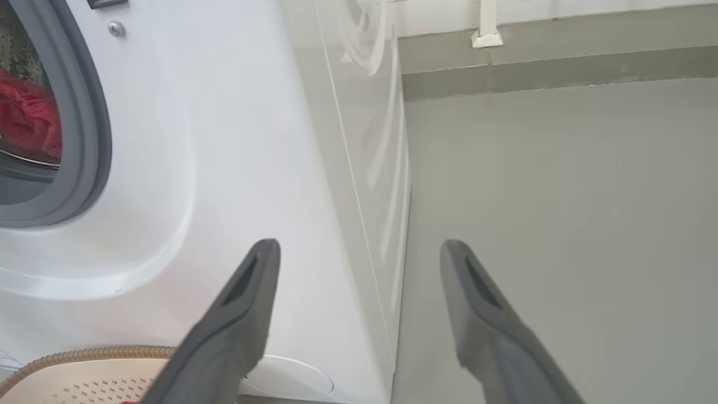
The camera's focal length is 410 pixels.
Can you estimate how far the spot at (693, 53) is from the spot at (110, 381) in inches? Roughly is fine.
approximately 41 in
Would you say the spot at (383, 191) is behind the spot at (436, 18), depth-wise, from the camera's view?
no
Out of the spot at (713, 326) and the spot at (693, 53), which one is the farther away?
the spot at (693, 53)
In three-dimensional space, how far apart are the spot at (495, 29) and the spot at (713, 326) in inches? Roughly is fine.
approximately 25 in
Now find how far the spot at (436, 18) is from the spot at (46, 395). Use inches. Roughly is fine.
approximately 36 in
